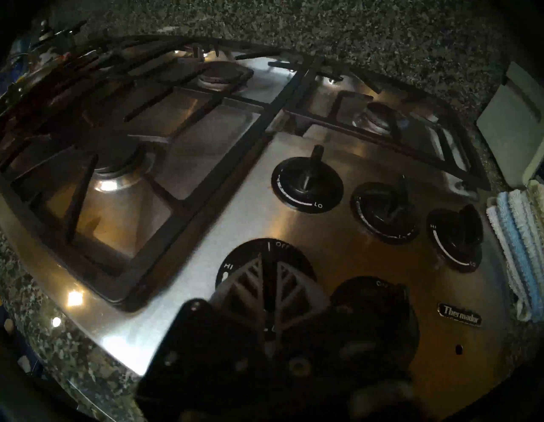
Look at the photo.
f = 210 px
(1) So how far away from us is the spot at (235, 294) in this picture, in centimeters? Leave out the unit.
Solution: 8.9
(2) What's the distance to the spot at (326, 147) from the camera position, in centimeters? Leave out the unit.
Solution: 22.9
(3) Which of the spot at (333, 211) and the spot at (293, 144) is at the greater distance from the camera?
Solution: spot at (293, 144)
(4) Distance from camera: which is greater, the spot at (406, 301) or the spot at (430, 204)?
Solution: spot at (430, 204)
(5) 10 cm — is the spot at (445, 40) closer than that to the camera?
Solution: No
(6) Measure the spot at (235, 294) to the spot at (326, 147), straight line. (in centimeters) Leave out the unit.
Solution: 19.2
